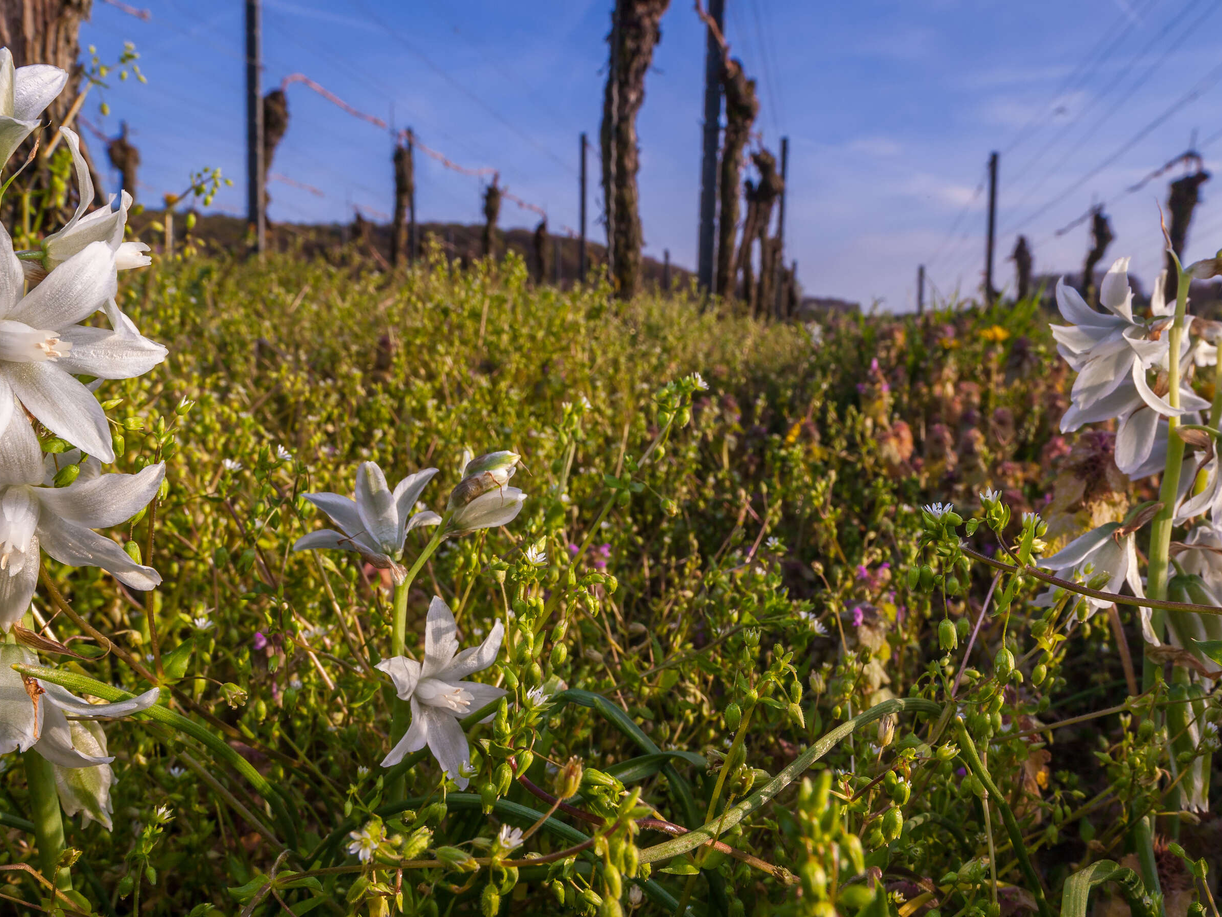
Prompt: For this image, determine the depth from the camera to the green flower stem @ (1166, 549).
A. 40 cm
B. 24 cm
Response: B. 24 cm

